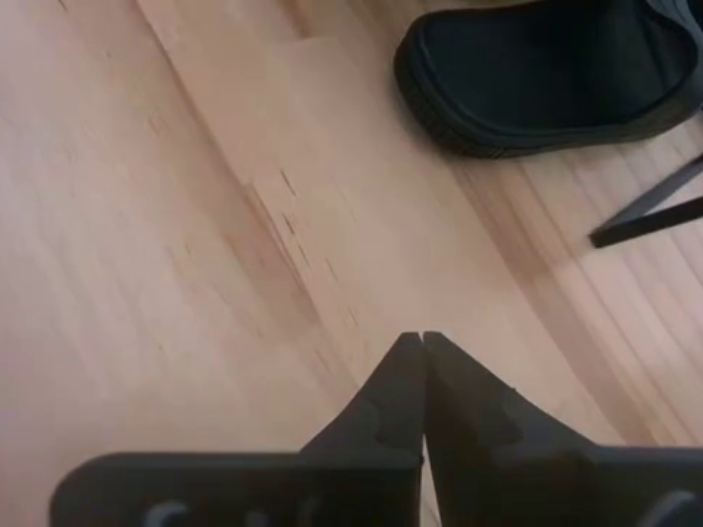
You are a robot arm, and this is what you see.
**Question:** I want to know how far the point at x=280, y=248 is from the shelf leg at x=692, y=208.
**Answer:** approx. 211 millimetres

**Question:** I want to know how far the point at x=172, y=34 is from the point at x=325, y=308.
**Answer:** approx. 152 millimetres

**Question:** I want to know how far the point at x=207, y=283 is from the point at x=694, y=107.
**Answer:** approx. 316 millimetres

**Question:** I want to know how far the point at x=220, y=387 is from the point at x=447, y=297.
**Answer:** approx. 116 millimetres

**Question:** Which is farther from the spot the photo was taken from, the point at x=172, y=34 or the point at x=207, y=283?
**Answer:** the point at x=172, y=34

**Question:** Given the point at x=694, y=107 and the shelf leg at x=692, y=208, return the one closer to the camera.
**Answer:** the shelf leg at x=692, y=208

**Question:** I want to know how far the point at x=447, y=297 is from the camera.
**Answer:** approx. 240 millimetres

**Question:** Is distance camera to the point at x=325, y=308 smaller than 170 millimetres? (yes/no)
**Answer:** no

